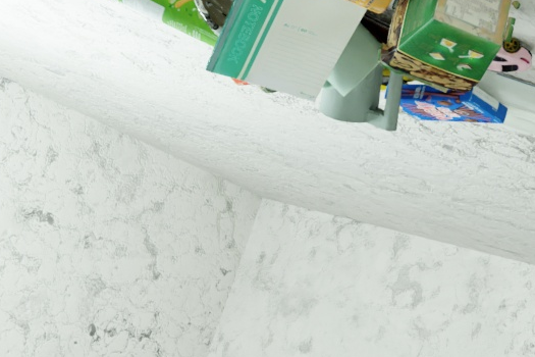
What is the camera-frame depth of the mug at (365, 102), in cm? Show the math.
Opposite edges: (317, 98), (400, 98)
True size across the view ≈ 11.4 cm
Size in the image = 400 − 317 = 83 px
Focal length ≈ 940 px
Distance from the camera = focal length × true size / size in the image = 940 × 11.4 / 83 = 129.1 cm
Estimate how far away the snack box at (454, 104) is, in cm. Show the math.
Opposite edges: (400, 100), (507, 108)
True size across the view ≈ 15.0 cm
Size in the image = √((507 − 400)² + (108 − 100)²) = 107 px
Distance from the camera = focal length × true size / size in the image = 940 × 15.0 / 107 = 131.8 cm
